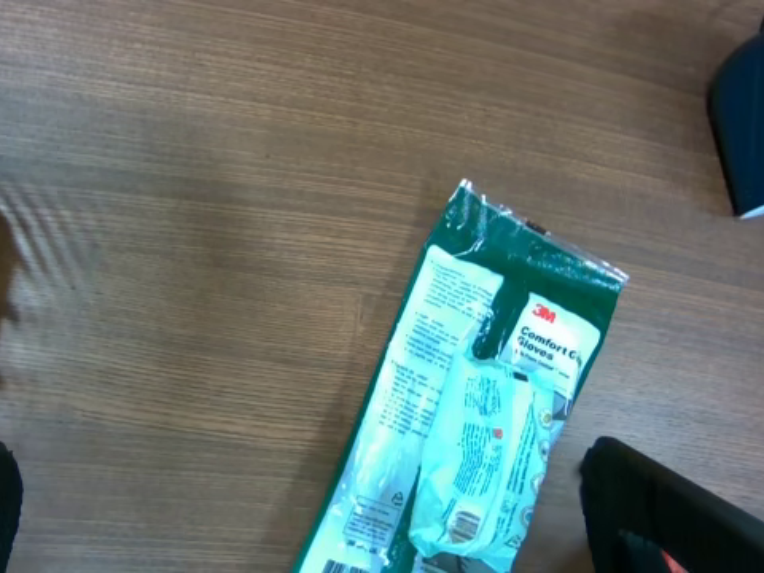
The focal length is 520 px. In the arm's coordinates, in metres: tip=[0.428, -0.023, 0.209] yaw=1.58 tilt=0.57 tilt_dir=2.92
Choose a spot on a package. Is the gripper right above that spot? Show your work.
Package: at (508, 304)
Going straight down, the gripper lands at: (258, 379)
Error right in the picture ≈ 0.155 m
Error up in the picture ≈ 0.047 m
Picture right, in the arm's axes = (cos(yaw), sin(yaw)) = (cos(1.58), sin(1.58)) = (-0.009, 1.000)
Picture up, in the arm's axes = (-sin(yaw), cos(yaw)) = (-1.000, -0.009)
Move = error right * picture right + error up * picture up = 0.155 * (-0.009, 1.000) + 0.047 * (-1.000, -0.009) = (-0.048, 0.155) m
Goal = tip + move = (0.428, -0.023) + (-0.048, 0.155) = (0.380, 0.132) m
Length of the move = sqrt((-0.048)^2 + 0.155^2) = 0.162 m
Lined up (within 0.02 m)? 0.162 >= 0.02, so no
